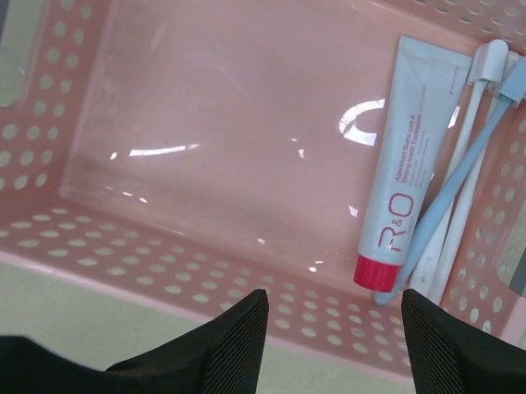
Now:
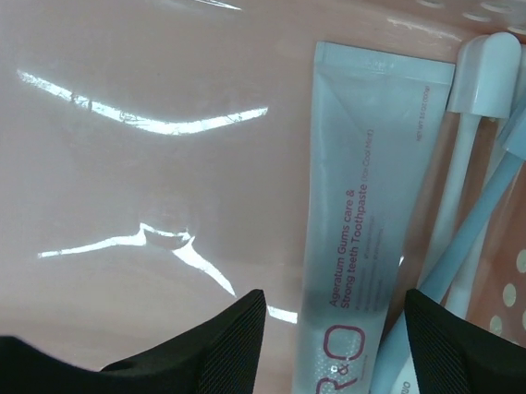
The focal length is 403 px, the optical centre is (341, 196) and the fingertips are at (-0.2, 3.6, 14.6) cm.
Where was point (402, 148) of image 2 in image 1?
[441, 97]
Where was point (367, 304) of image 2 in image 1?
[416, 182]
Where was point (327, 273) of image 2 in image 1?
[395, 160]
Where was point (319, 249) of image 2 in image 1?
[391, 146]
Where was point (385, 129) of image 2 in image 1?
[433, 86]
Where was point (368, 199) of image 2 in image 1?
[421, 121]
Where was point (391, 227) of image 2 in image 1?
[433, 139]
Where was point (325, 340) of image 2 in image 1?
[390, 201]
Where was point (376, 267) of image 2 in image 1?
[423, 160]
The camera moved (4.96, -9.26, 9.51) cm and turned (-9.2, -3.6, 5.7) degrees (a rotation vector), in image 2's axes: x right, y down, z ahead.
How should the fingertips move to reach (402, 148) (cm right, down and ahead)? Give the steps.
In image 1: (441, 97)
Lens distortion: small
Corrected for the turn = (441, 97) rotated by (9.2, 3.6, -5.7) degrees = (460, 11)
Shift in y = 11 − 148 = -137 px
Pixels from centre = 11 − 196 = -185 px
Depth = (focal length × move down − pixels from centre × move ahead) ÷ shift = (403 × (-9.26) − (-185) × 9.51) ÷ (-137) = (-3731.78 − (-1759.35)) ÷ (-137) = -1972.43 ÷ (-137) = 14.4 cm
Right of the camera = (x − centre x) × depth ÷ focal length = (402 − 341) × 14.4 ÷ 403 = 2.2 cm
Down from the camera = (y − centre y) × depth ÷ focal length = (148 − 196) × 14.4 ÷ 403 = -1.7 cm
From the fingertips = (right, down, depth) − fingertips = (2.2, -1.7, 14.4) − (-0.2, 3.6, 14.6) = (2.4, -5.3, -0.2) cm
Would closing now pinch that exact spot? no
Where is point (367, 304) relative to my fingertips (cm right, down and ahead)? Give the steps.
In image 1: (416, 182)
Lens distortion: small
Corrected for the turn = (416, 182) rotated by (9.2, 3.6, -5.7) degrees = (439, 107)
Shift in y = 107 − 304 = -197 px
Pixels from centre = 107 − 196 = -89 px
Depth = (focal length × move down − pixels from centre × move ahead) ÷ shift = (403 × (-9.26) − (-89) × 9.51) ÷ (-197) = (-3731.78 − (-846.39)) ÷ (-197) = -2885.39 ÷ (-197) = 14.6 cm
Right of the camera = (x − centre x) × depth ÷ focal length = (367 − 341) × 14.6 ÷ 403 = 0.9 cm
Down from the camera = (y − centre y) × depth ÷ focal length = (304 − 196) × 14.6 ÷ 403 = 3.9 cm
From the fingertips = (right, down, depth) − fingertips = (0.9, 3.9, 14.6) − (-0.2, 3.6, 14.6) = (1.1, 0.3, 0.0) cm
Would closing now pinch that exact spot? yes
